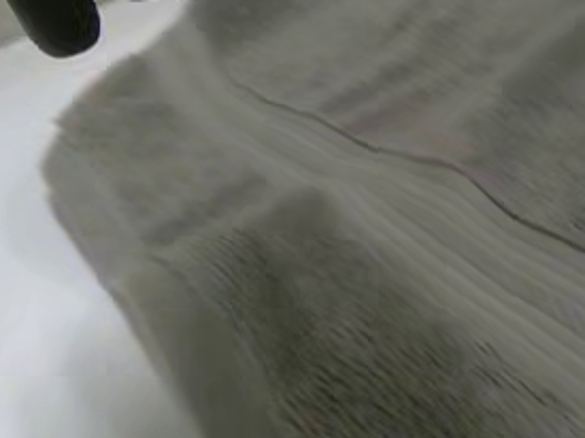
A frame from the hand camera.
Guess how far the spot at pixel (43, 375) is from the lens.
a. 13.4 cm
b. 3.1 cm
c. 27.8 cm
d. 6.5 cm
c
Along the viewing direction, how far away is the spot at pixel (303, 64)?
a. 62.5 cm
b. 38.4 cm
b
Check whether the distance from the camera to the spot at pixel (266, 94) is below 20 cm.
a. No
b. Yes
a
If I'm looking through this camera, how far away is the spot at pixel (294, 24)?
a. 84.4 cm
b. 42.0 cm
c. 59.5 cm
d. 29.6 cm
b
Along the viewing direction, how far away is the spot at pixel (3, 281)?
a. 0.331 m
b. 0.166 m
a
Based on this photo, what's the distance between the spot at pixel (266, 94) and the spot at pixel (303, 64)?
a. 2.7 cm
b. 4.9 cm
a
